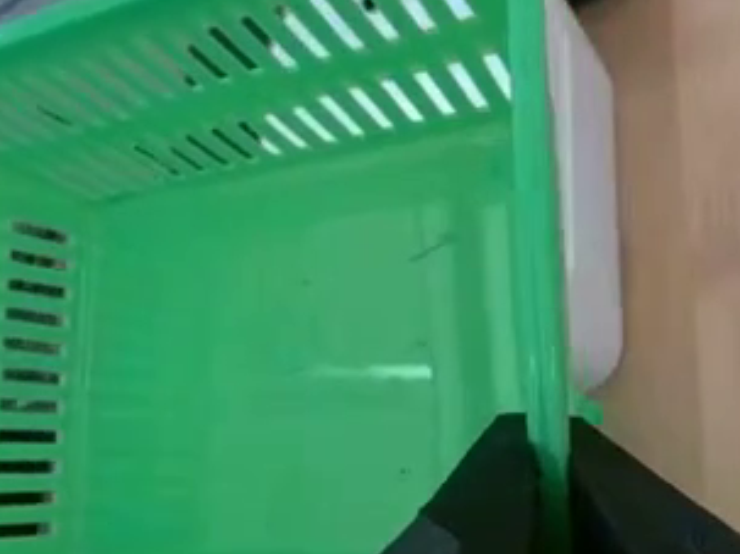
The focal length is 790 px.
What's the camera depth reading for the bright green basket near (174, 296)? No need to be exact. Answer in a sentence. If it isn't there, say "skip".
Measured from the camera, the bright green basket near (174, 296) is 21 centimeters away.

